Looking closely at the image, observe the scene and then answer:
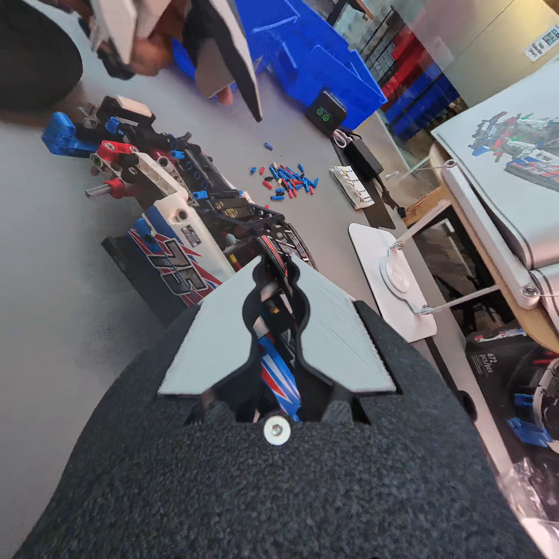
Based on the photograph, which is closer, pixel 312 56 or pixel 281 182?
pixel 281 182

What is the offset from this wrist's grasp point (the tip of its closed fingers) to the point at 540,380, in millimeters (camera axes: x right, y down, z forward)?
(426, 178, 230)

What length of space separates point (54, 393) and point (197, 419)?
0.146m

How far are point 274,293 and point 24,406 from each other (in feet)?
0.514

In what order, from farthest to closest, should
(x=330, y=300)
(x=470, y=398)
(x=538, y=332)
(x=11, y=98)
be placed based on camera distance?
(x=470, y=398)
(x=538, y=332)
(x=11, y=98)
(x=330, y=300)

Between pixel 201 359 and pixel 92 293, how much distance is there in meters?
0.155

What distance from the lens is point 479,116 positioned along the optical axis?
32.7cm

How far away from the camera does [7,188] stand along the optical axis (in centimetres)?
17.2

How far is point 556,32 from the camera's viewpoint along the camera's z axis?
253.5 cm

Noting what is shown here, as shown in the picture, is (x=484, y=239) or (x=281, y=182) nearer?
(x=484, y=239)

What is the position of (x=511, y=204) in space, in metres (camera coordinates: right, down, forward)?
(0.268, -0.086, 0.270)

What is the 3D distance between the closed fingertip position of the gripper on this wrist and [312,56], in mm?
526

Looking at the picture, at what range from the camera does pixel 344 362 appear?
0.071 m

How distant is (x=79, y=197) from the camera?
0.197m

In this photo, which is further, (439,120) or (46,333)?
(439,120)

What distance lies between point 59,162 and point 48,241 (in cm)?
7.9

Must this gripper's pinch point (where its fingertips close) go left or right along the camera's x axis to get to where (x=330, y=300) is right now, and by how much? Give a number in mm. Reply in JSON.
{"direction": "right", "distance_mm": 21}

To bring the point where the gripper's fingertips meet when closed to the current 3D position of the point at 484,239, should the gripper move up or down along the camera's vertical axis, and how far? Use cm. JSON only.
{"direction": "up", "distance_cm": 3.5}

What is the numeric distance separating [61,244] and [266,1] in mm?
600

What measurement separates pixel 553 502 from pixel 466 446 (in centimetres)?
56.1

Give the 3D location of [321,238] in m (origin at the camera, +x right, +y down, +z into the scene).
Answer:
(0.067, -0.065, 0.370)

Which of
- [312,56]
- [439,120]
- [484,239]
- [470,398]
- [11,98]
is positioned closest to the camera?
[11,98]

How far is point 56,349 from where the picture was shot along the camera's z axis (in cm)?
15.1

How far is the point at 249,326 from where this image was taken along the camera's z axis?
84 millimetres

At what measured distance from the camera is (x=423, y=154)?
4.434 m

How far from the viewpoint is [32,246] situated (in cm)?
16.6

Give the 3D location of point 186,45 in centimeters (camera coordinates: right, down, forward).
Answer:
(-8.3, -20.8, 20.8)
